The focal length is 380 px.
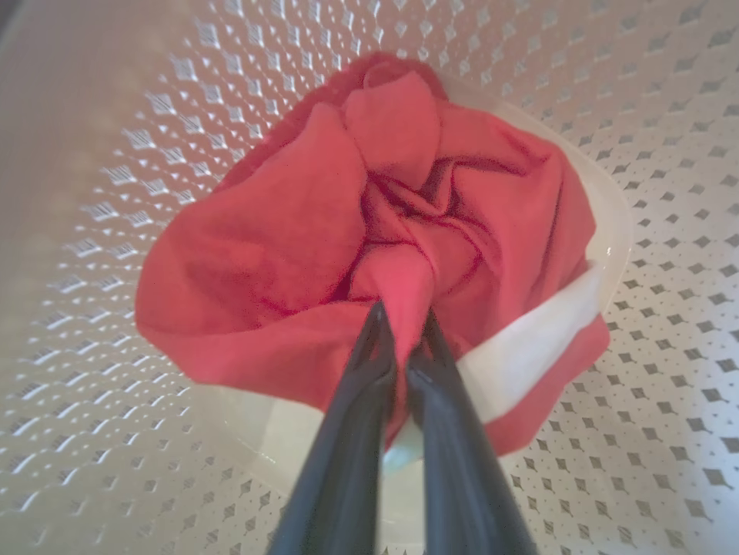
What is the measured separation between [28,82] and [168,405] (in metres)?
0.16

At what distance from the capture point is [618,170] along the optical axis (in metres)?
0.15

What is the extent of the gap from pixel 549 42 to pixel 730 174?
0.08 m

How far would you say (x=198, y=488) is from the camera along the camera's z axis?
205 mm

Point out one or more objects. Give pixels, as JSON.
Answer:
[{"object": "red clothing", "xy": [292, 231]}]

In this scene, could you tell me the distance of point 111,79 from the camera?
94 millimetres

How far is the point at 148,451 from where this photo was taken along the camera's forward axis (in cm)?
18.9

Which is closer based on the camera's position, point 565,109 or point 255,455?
point 565,109

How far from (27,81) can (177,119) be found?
40mm

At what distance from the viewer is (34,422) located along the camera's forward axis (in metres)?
0.13

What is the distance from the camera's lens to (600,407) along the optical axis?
0.17 metres

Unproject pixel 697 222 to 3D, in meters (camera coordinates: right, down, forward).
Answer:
(0.131, -0.022, 0.134)

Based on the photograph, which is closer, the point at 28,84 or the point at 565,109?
the point at 28,84

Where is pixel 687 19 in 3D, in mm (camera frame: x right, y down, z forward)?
(85, -70, 87)

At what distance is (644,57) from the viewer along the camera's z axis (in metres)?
0.10

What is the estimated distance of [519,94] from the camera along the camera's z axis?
0.15 metres

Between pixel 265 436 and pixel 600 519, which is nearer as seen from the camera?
pixel 600 519

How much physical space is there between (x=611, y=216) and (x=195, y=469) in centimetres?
25.0
